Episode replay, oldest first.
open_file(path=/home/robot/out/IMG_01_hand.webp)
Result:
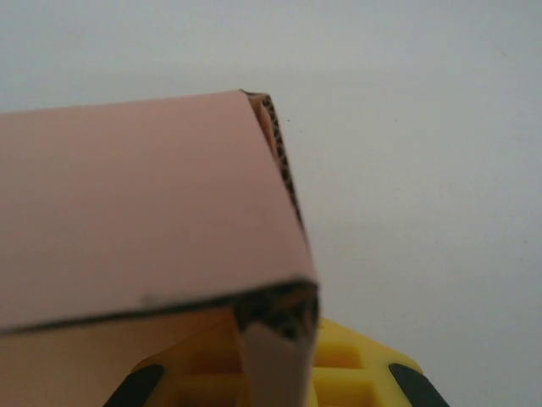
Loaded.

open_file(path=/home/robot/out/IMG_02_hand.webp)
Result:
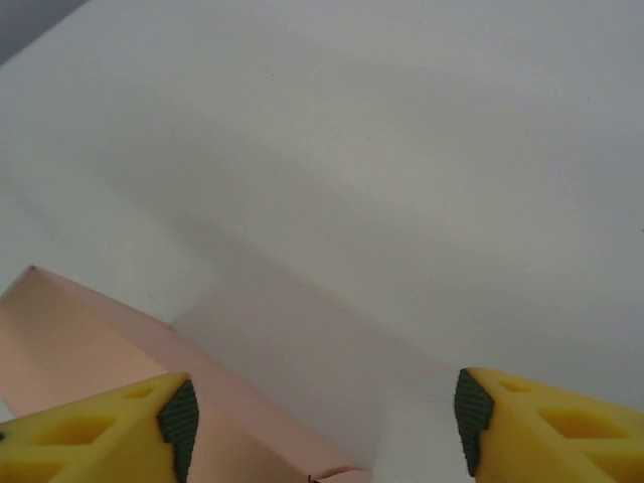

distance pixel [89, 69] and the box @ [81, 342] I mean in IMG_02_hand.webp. approximately 382 mm
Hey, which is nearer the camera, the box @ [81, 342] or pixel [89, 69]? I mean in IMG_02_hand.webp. the box @ [81, 342]
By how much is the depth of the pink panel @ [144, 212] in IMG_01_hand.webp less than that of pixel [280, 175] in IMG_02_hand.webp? 160 mm
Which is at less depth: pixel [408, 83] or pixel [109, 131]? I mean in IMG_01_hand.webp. pixel [109, 131]
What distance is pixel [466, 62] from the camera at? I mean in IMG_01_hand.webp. approximately 212 mm
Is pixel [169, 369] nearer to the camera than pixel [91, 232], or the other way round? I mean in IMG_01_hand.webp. pixel [169, 369]
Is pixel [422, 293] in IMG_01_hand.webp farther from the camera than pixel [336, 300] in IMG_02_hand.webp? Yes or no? no
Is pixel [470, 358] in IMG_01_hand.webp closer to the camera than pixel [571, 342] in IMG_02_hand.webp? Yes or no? yes
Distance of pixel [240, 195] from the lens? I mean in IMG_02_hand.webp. approximately 294 mm
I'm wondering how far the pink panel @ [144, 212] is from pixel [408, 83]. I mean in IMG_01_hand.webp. approximately 165 mm
